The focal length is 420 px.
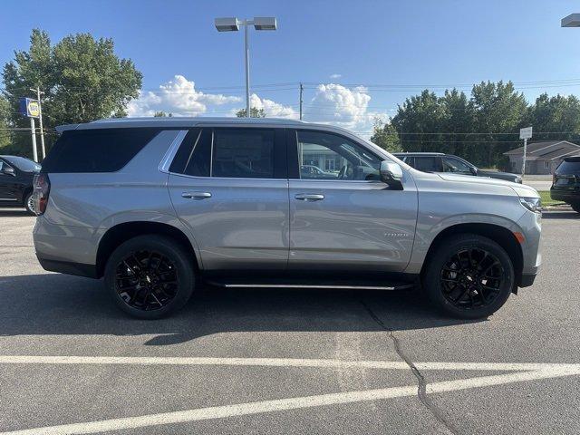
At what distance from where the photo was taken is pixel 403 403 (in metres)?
2.86

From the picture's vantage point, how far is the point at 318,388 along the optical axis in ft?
10.0

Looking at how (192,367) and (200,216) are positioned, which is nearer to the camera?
(192,367)

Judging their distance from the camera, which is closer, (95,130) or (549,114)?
(95,130)

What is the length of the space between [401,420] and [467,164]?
12.8m

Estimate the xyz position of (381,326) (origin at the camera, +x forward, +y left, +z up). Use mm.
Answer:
(4180, -906, -1086)

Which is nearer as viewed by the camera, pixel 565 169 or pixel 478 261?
pixel 478 261

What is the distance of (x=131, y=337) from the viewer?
392cm

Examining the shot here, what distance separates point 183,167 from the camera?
420cm

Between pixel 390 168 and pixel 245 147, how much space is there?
145cm

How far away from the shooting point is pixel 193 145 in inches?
167

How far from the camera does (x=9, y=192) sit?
12242 millimetres

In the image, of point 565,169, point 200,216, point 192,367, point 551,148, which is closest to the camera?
point 192,367

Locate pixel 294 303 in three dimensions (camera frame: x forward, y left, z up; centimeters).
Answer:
(482, -5, -98)

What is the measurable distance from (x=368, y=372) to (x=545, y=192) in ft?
69.4

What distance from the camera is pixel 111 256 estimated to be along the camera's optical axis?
13.8ft

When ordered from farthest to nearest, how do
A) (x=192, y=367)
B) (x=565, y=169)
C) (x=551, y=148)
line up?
1. (x=551, y=148)
2. (x=565, y=169)
3. (x=192, y=367)

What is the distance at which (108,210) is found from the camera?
161 inches

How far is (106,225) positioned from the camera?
13.5 feet

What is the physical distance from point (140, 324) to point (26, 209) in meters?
10.9

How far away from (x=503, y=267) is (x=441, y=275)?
0.60 metres

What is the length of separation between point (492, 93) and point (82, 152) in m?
85.2

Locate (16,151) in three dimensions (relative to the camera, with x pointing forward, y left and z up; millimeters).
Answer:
(66812, 43426, 10442)
